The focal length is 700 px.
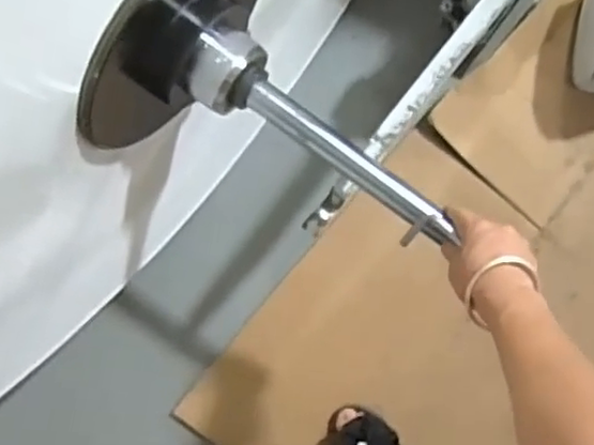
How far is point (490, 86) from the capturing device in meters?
1.13

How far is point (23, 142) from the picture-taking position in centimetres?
60.0

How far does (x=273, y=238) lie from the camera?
1186 millimetres

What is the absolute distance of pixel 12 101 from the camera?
1.873 ft

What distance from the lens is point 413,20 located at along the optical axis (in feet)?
3.90

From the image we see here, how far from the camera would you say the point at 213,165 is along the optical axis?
118.1 centimetres

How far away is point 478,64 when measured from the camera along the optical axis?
111.1 cm

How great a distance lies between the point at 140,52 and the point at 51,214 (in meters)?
0.18

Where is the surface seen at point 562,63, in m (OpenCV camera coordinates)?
(0.461, -0.277, 1.151)

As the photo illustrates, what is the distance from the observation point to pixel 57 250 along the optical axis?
0.78m

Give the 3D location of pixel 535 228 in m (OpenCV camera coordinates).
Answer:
(0.404, 0.010, 1.124)

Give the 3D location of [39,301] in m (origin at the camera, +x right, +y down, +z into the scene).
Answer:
(-0.267, 0.086, 0.829)

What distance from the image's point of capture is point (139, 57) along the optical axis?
62.4 centimetres

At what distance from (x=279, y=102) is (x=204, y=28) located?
0.09 metres
